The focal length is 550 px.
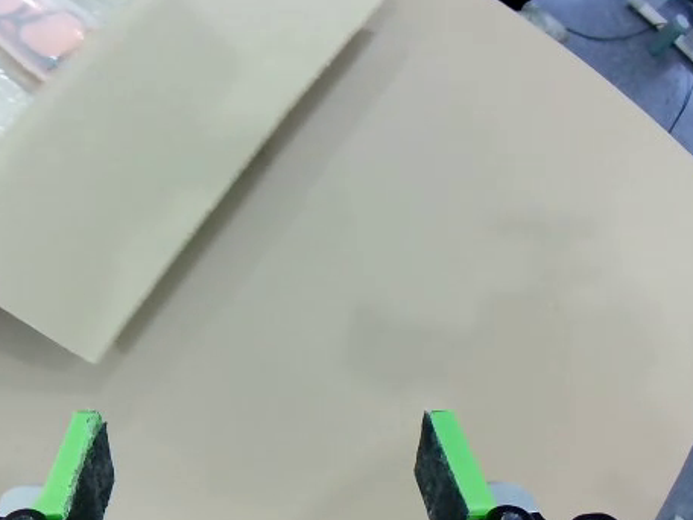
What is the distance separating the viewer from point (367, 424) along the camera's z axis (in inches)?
14.11

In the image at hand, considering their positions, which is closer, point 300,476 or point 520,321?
point 300,476

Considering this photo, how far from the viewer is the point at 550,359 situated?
0.38m

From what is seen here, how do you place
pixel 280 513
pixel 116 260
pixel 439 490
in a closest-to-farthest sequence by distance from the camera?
pixel 439 490
pixel 116 260
pixel 280 513

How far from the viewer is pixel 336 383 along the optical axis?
361 mm

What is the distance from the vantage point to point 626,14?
5.064 feet

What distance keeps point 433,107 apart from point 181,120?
7.79 inches

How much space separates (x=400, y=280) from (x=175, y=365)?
16.4 cm

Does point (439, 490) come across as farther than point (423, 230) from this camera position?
No

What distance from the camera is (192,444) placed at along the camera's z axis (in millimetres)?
341

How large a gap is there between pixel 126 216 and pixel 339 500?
0.23 meters

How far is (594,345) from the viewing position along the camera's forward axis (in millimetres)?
390

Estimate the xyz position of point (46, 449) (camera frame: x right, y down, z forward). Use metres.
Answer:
(-0.208, 0.131, 0.326)

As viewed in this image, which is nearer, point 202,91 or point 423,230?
point 202,91

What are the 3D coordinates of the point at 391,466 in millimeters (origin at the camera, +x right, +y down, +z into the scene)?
(32, 139, 356)

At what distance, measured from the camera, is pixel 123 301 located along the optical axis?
0.31m

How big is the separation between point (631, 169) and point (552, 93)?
93 mm

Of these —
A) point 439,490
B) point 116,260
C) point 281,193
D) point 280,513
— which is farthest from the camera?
point 281,193

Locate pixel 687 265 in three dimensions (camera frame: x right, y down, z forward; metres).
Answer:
(0.298, 0.001, 0.416)

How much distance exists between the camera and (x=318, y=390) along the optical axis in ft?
1.18

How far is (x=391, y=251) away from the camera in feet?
1.25

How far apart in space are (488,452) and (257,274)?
205 millimetres

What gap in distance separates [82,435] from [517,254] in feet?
1.11
